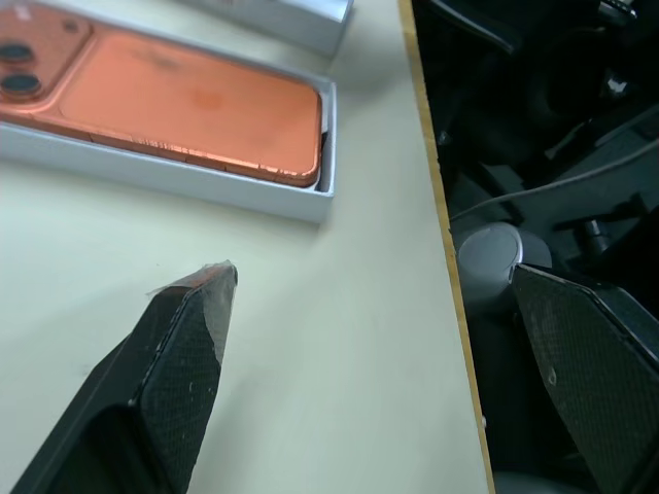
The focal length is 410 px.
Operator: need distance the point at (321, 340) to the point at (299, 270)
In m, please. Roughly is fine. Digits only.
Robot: 0.03
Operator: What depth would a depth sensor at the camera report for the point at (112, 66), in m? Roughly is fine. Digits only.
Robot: 0.19
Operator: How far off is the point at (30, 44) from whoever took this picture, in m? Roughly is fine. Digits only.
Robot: 0.17
